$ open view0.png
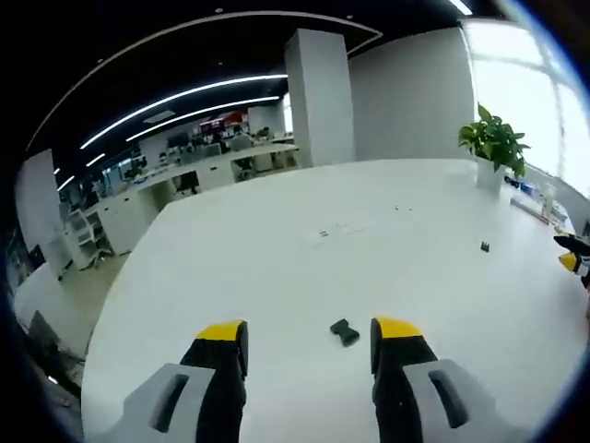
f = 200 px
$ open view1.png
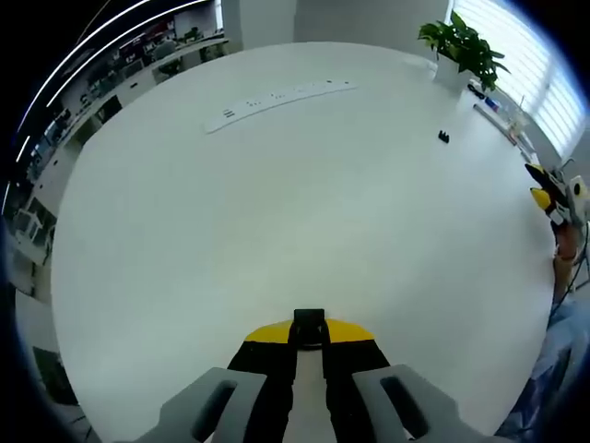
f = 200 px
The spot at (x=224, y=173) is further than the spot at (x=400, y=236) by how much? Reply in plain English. Roughly 27 millimetres.
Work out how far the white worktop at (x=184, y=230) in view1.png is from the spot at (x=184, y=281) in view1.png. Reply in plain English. Looks like 46 millimetres.
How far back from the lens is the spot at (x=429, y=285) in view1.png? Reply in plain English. It's roughly 131 millimetres from the lens.
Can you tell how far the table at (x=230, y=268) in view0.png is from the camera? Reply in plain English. About 302 millimetres.
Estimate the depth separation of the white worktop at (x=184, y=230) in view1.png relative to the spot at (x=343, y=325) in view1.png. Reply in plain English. 53 millimetres.
